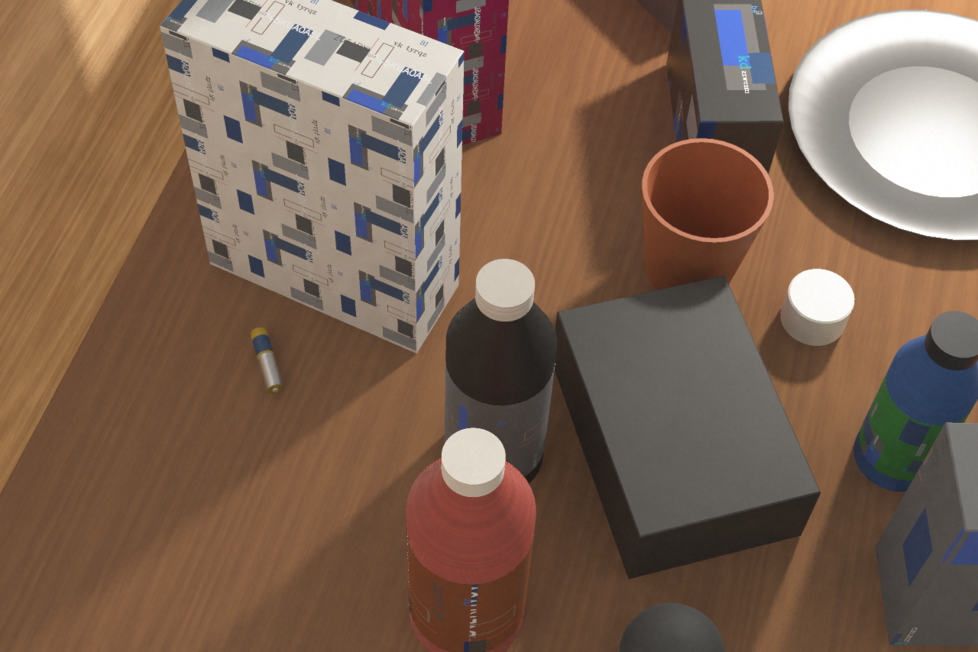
I want to know how far the cylinder located at x=817, y=307 is from the camera. [centimetres] Use a full sentence.
Answer:
Measured from the camera, the cylinder located at x=817, y=307 is 95.7 cm away.
I'm wondering how far the cylinder located at x=817, y=307 is from pixel x=759, y=465. [centimetres] Use a full sentence.
Answer:
Taking depth into account, pixel x=759, y=465 and the cylinder located at x=817, y=307 are 14.2 cm apart.
is pixel x=450, y=353 behind pixel x=976, y=175 depth-wise
Answer:
No.
Roughly how far is the box located at x=324, y=156 from the bottle located at x=919, y=400 in the actual scene, in centimetres? Use a full sentence.
Answer:
The box located at x=324, y=156 and the bottle located at x=919, y=400 are 35.3 cm apart.
Compare the depth of pixel x=666, y=487 and pixel x=886, y=95. Which is farther? Use a full sentence.
Answer:
Checking pixel x=666, y=487 against pixel x=886, y=95, the farther from the camera turns out to be pixel x=886, y=95.
Estimate the distance from the camera to the box located at x=324, y=156. [centimetres] Use a full sentence.
Answer:
The camera is separated from the box located at x=324, y=156 by 83.6 cm.
